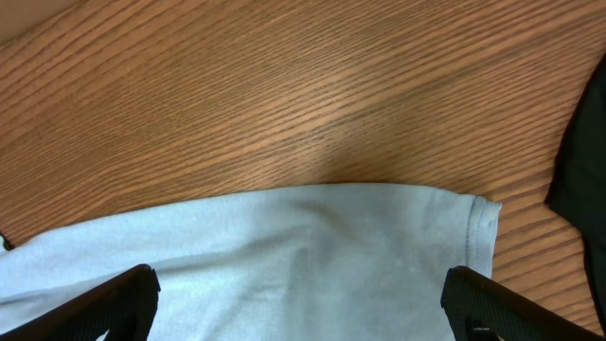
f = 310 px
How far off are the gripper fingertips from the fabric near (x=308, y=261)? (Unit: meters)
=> 0.135 meters.
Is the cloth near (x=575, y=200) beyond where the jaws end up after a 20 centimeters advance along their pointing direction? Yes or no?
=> No.
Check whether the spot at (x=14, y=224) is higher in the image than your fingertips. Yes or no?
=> Yes.
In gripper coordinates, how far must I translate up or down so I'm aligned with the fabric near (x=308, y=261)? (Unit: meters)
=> Down 0.084 meters.
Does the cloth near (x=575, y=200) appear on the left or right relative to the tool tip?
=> Right.
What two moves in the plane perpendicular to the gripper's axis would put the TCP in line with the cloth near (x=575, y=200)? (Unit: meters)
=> Right 0.174 meters, down 0.027 meters.
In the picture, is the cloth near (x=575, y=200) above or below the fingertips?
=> Above.
